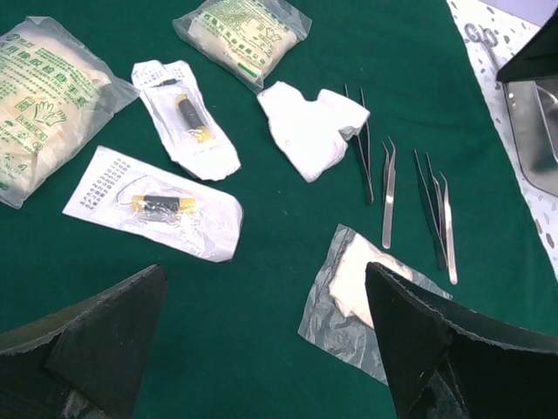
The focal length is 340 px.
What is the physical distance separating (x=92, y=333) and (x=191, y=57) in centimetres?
27.4

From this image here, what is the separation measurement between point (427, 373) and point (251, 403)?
0.548 feet

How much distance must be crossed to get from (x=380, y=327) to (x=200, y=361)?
13.8cm

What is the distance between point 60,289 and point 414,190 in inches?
12.56

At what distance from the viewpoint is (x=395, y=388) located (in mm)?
113

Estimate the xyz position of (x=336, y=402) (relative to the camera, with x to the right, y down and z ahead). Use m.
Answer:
(0.038, 0.137, 0.243)

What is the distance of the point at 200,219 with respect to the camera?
0.812 ft

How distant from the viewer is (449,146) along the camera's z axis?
1.336 ft

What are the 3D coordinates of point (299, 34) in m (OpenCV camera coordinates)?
(0.016, -0.188, 0.358)

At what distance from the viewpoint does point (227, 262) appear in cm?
24.8

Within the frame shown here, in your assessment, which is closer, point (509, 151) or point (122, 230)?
point (122, 230)

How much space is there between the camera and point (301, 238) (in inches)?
11.00

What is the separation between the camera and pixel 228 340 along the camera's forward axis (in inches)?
9.01

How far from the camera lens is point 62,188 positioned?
221 mm

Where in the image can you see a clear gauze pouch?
(349,296)

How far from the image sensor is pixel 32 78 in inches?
8.40

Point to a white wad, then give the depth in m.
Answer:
[309,127], 0.310 m

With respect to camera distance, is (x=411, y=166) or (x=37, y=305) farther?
(x=411, y=166)
